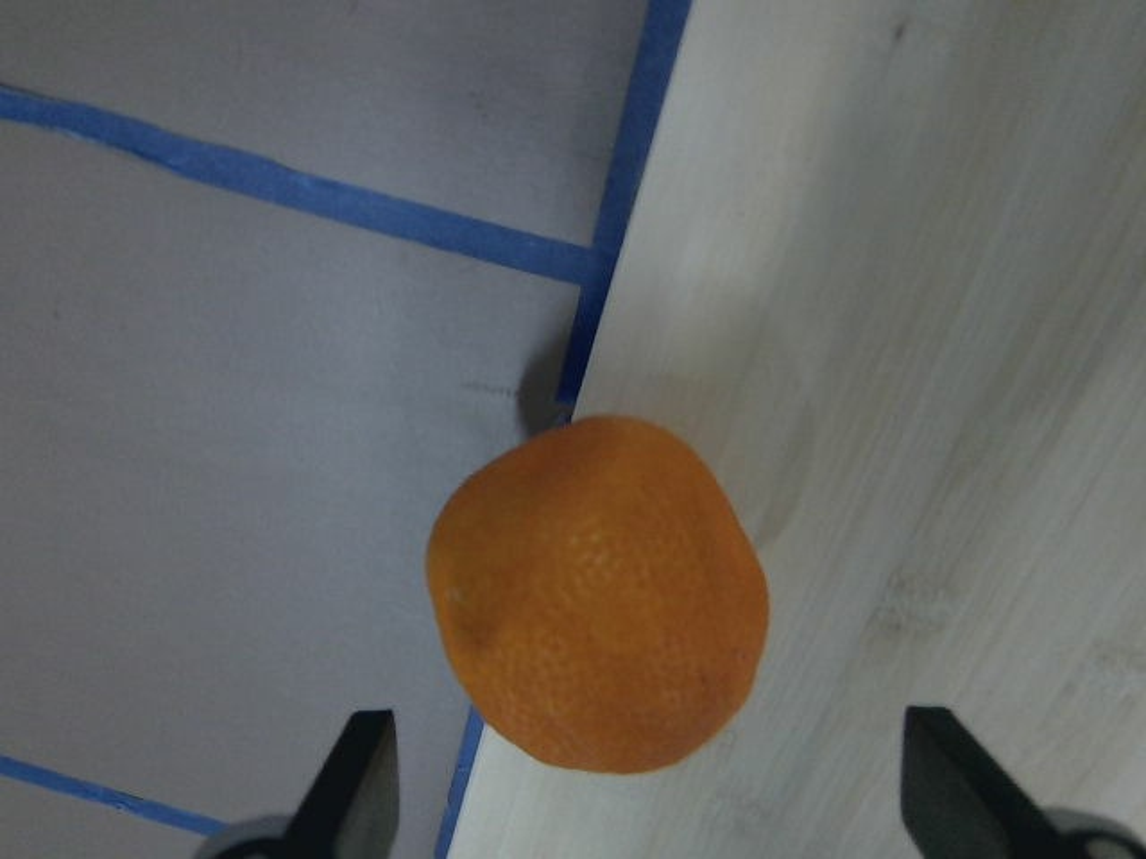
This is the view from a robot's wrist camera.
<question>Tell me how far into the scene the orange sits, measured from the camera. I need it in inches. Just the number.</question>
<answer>6.1</answer>
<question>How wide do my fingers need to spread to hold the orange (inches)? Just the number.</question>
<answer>2.6</answer>
